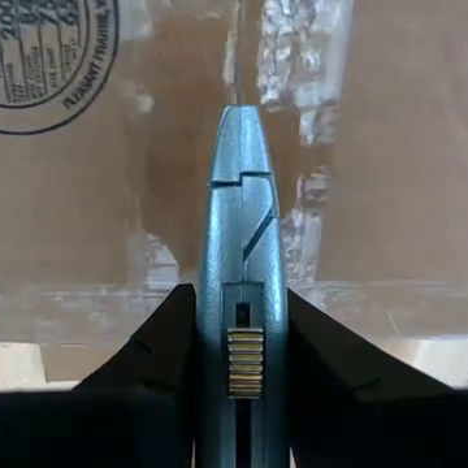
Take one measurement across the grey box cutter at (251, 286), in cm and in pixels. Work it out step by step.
Physical size ≈ 1.6 cm
Edges: (199, 286), (285, 286)
Size in pixels = 285 - 199 = 86 px
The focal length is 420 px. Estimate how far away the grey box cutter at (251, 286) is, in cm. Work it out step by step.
Distance from the camera = focal length × physical size / size in pixels = 420 × 1.6 / 86 = 7.8 cm
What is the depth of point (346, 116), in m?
0.111
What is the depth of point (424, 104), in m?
0.111
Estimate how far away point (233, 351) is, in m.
0.075
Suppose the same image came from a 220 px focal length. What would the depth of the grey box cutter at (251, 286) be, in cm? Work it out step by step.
Distance from the camera = focal length × physical size / size in pixels = 220 × 1.6 / 86 = 4.1 cm
